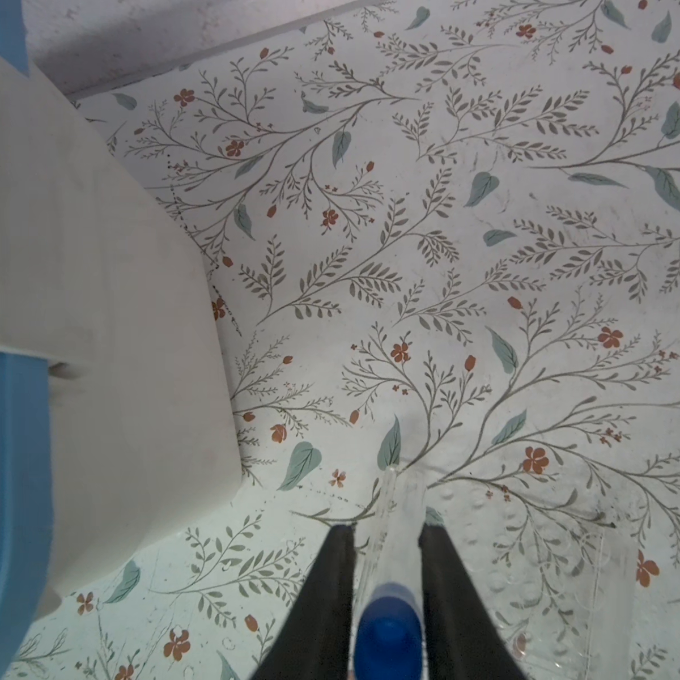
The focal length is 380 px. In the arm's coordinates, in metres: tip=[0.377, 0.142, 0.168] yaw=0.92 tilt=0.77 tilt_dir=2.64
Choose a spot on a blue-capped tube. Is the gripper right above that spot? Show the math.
Blue-capped tube: pixel (387, 632)
Where the gripper would land: (419, 491)
Offset right in the picture ≈ 0.004 m
Offset up in the picture ≈ -0.010 m
Picture right, in the arm's axes = (cos(yaw), sin(yaw)) = (cos(0.92), sin(0.92)) = (0.606, 0.796)
Picture up, in the arm's axes = (-sin(yaw), cos(yaw)) = (-0.796, 0.606)
Move = offset right × picture right + offset up × picture up = 0.004 × (0.606, 0.796) + (-0.010) × (-0.796, 0.606) = (0.010, -0.003) m
Target = tip + move = (0.377, 0.142) + (0.010, -0.003) = (0.387, 0.139) m
Length of the move = √(0.010² + (-0.003)²) = 0.010 m
Lined up (within 0.02 m)? 0.010 < 0.02, so yes
